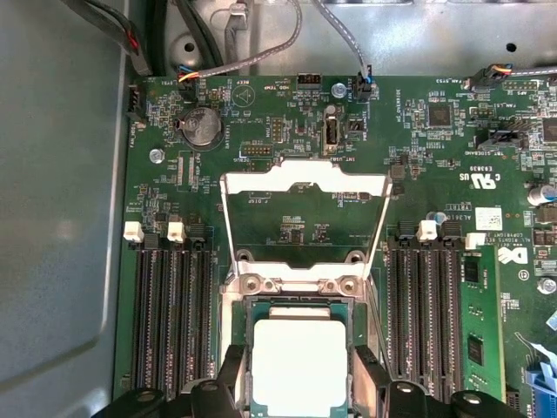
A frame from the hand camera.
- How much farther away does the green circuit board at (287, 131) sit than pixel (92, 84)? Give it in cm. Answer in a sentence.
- Along the optical axis, the green circuit board at (287, 131) lies beyond pixel (92, 84) by 2.6 centimeters.
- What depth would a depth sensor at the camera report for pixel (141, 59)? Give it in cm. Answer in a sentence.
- Relative to the camera, pixel (141, 59) sits at a depth of 17.4 centimeters.
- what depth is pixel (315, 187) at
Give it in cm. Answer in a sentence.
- Pixel (315, 187) sits 17.8 centimeters from the camera.
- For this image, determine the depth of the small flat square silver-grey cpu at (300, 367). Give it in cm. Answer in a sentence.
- The distance from the camera to the small flat square silver-grey cpu at (300, 367) comes out to 15.8 centimeters.
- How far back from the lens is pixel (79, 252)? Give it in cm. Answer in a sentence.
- The distance from the camera to pixel (79, 252) comes out to 14.6 centimeters.
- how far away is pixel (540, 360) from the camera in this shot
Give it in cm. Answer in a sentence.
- The depth of pixel (540, 360) is 16.4 centimeters.
